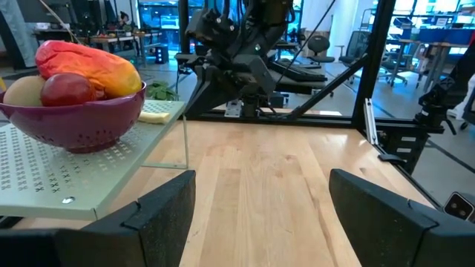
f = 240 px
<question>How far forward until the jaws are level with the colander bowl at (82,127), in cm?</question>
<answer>12.5 centimetres</answer>
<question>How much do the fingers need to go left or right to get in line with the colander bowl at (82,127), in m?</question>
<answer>Left by 0.164 metres</answer>
